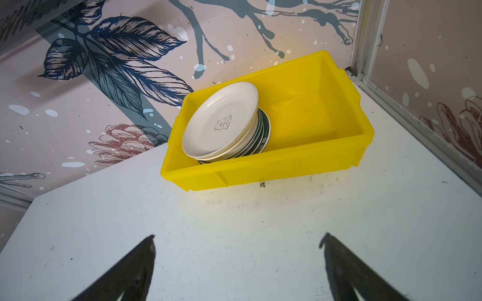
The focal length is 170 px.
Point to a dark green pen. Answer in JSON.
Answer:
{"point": null}
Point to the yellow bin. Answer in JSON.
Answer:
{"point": [300, 167]}
